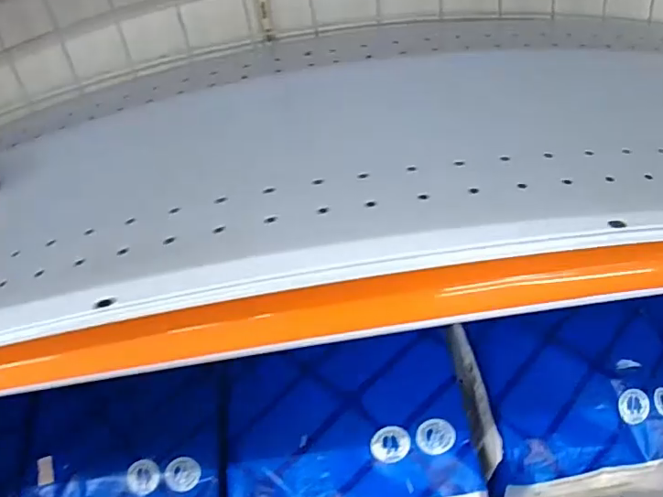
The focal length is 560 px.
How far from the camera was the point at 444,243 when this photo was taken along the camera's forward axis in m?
0.24

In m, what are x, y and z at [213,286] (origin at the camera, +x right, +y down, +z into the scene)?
(-0.050, 0.016, 0.237)

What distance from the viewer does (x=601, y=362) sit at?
1.149 ft

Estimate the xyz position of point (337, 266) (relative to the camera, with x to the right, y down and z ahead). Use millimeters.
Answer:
(2, 8, 237)

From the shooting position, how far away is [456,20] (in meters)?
0.47

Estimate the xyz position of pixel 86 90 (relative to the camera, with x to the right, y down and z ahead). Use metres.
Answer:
(-0.222, -0.158, 0.477)

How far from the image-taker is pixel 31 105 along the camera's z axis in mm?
479

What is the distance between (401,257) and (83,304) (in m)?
0.14

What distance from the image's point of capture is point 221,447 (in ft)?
1.12

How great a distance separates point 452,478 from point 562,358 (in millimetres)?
114

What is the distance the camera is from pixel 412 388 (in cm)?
35.4

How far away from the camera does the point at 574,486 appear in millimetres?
312

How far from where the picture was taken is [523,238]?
0.778 feet

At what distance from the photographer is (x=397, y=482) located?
1.040 feet
